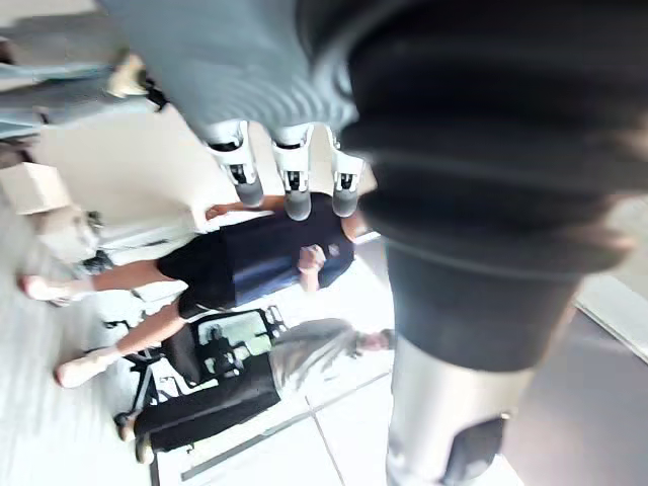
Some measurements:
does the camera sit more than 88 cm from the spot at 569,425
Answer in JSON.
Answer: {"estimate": true}
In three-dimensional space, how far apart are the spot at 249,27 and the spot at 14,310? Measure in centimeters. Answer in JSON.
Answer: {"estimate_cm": 143.1}
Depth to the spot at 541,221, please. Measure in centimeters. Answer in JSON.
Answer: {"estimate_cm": 7.3}
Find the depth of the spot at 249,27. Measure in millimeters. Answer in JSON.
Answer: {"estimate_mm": 60}
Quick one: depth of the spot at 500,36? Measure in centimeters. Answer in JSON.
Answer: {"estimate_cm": 4.8}
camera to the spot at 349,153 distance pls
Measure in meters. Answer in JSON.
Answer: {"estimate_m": 0.078}
